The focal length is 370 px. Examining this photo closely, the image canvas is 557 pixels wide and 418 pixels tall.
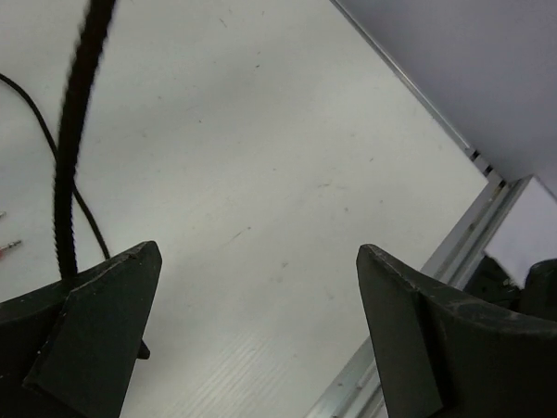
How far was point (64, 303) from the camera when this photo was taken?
0.084m

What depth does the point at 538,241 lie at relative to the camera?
1.645 ft

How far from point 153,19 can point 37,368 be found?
41.2 cm

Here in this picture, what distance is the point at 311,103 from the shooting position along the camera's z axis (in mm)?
440

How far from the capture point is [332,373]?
1.060 feet

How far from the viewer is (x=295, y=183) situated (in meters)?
0.385

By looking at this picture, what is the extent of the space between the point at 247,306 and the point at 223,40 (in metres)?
0.304

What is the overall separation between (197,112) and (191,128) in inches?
0.84

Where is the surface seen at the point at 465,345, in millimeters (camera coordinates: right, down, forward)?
(35, 25, 67)

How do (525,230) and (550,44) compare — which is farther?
(525,230)

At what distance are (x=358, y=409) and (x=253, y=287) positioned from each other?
142 millimetres

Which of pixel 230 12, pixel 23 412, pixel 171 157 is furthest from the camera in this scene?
pixel 230 12

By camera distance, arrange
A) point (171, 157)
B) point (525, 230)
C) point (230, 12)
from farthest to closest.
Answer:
1. point (525, 230)
2. point (230, 12)
3. point (171, 157)

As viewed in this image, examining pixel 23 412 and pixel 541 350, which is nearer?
pixel 541 350

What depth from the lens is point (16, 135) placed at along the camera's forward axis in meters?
0.295

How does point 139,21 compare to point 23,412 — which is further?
point 139,21

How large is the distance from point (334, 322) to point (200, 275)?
0.435 feet

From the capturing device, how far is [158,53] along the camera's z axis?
15.00 inches

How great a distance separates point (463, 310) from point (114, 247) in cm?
27.5

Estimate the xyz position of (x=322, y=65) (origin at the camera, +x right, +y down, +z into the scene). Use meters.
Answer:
(0.058, -0.186, 0.473)

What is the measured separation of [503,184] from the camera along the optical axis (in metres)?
0.558

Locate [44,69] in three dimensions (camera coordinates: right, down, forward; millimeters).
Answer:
(-215, -127, 326)

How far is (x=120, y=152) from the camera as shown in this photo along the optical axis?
32.4 centimetres
